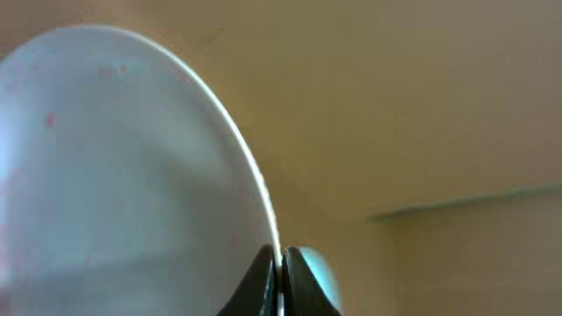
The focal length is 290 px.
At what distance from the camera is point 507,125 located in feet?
1.635

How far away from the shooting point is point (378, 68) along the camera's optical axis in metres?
0.408

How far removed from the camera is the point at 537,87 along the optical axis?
16.70 inches

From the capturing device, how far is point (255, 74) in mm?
422

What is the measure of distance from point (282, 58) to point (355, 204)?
39.9 centimetres

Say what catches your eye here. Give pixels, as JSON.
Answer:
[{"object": "white plate", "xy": [115, 175]}]

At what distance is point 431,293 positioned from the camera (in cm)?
83.9

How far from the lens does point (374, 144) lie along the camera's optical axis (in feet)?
1.831

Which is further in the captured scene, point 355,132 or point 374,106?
point 355,132

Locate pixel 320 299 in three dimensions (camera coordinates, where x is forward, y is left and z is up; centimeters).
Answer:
(6.0, -0.9, -3.0)

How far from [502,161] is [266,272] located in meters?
0.709

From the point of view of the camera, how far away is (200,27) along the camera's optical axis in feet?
1.187

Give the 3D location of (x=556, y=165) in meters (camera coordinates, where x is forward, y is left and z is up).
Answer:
(0.605, -0.595, -0.018)

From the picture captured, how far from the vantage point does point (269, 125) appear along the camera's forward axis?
0.459m

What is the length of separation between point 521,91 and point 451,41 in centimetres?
16.8

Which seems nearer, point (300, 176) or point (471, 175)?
point (300, 176)

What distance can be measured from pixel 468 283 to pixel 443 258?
8.6cm
